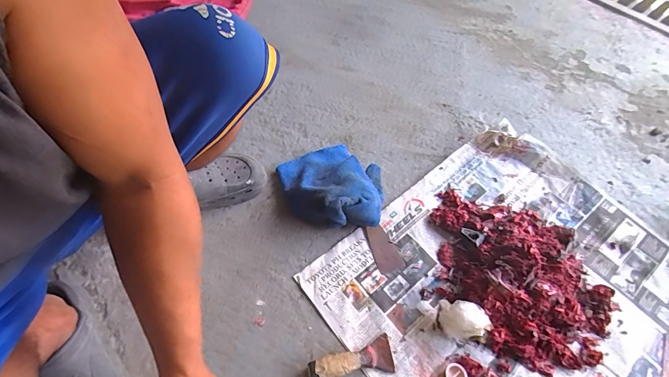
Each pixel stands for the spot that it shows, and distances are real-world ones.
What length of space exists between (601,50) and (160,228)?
136.3 cm

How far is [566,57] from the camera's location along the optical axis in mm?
1038

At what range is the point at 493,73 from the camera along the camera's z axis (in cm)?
99.6

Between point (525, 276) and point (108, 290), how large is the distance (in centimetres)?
72.9

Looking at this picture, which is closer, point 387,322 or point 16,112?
point 16,112

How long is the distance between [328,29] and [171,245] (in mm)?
883

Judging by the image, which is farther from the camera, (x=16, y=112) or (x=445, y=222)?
(x=445, y=222)

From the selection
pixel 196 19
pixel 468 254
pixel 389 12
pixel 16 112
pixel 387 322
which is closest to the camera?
pixel 16 112

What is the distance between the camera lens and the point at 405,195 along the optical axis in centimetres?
72.7

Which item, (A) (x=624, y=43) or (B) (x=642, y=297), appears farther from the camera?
(A) (x=624, y=43)

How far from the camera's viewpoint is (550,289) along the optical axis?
1.874ft

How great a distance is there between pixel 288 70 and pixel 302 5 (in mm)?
315

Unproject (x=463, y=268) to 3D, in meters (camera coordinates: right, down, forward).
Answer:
(0.244, 0.150, 0.634)

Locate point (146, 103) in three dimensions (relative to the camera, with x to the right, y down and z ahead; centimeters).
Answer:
(-14.8, -6.7, 26.5)

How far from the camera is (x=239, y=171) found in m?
0.677

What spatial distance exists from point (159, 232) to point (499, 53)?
43.23 inches

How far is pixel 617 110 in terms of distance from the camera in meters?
0.935

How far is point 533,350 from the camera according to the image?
562mm

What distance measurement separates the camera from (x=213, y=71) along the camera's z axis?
360 millimetres

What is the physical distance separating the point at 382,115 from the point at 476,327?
1.743ft

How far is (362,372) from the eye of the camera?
1.792 ft

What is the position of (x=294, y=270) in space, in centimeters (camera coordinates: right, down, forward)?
(-7.5, 15.5, 63.3)

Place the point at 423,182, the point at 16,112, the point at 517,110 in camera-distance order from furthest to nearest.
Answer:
the point at 517,110 > the point at 423,182 > the point at 16,112
